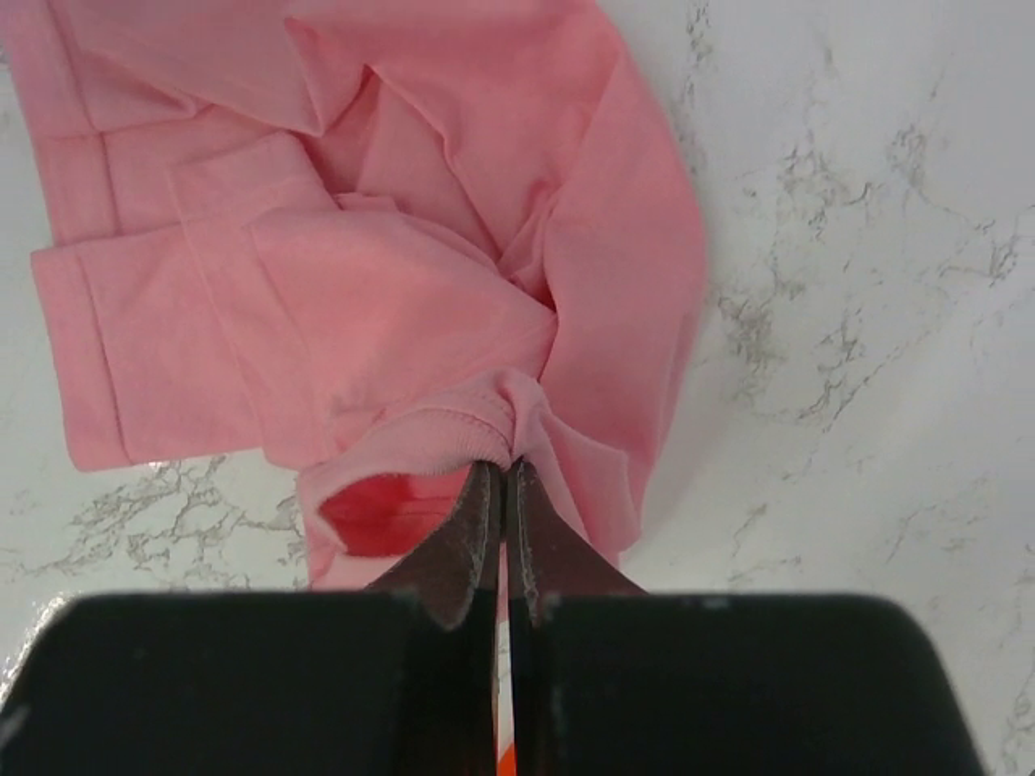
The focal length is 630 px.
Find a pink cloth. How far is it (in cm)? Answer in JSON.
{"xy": [379, 243], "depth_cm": 21.1}
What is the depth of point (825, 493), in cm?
29.5
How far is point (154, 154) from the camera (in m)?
0.266
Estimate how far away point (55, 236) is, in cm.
27.0
